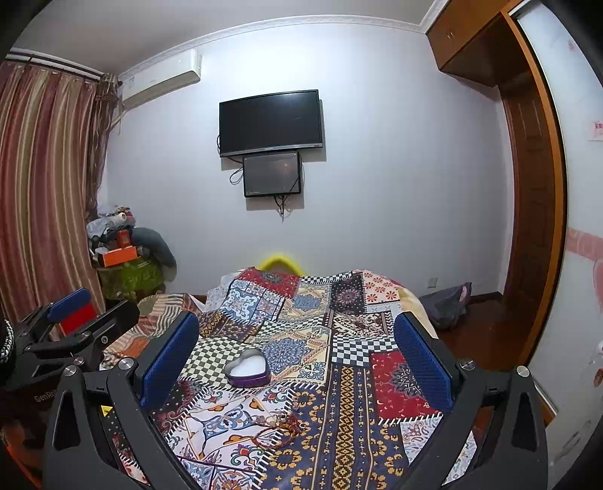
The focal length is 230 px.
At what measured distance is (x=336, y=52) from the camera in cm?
131.0

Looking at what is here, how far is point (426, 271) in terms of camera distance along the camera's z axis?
63.93 inches

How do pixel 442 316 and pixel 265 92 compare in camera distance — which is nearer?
pixel 442 316

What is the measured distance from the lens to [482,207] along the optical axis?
56.73 inches

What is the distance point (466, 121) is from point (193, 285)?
270.9 centimetres

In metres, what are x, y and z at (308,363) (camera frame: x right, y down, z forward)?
(0.031, 0.237, 0.445)

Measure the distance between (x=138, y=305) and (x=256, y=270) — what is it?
2.591ft

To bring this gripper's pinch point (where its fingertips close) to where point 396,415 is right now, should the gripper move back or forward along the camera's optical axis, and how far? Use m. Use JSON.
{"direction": "forward", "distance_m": 0.150}

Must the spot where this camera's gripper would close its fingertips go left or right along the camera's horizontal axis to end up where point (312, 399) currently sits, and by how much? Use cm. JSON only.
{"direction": "right", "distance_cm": 3.1}

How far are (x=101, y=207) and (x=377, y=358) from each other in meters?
2.446

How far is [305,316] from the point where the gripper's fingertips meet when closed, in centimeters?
68.5

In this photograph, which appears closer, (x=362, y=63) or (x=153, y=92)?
(x=362, y=63)

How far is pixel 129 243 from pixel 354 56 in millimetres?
2224

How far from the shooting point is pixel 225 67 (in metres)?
1.414

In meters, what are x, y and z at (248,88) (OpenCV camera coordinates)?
(-0.349, -1.231, 1.451)

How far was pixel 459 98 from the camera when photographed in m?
1.264

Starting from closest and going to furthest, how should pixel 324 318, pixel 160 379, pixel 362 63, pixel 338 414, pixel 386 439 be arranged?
pixel 160 379 < pixel 386 439 < pixel 338 414 < pixel 324 318 < pixel 362 63

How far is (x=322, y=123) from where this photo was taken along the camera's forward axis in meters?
1.468

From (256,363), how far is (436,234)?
64.60 inches

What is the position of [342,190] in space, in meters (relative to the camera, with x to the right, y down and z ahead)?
(0.337, -0.411, 1.562)

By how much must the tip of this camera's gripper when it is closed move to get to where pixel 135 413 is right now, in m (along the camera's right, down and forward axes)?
(-0.048, 0.012, -0.086)

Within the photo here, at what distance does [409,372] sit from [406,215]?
139.5 centimetres

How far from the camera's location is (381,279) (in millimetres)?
942

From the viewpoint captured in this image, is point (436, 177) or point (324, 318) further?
point (436, 177)

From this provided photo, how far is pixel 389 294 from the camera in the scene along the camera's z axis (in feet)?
2.706

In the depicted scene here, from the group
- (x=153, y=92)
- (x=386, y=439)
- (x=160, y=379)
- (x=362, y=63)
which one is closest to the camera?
(x=160, y=379)

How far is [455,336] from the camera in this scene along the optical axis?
4.216ft
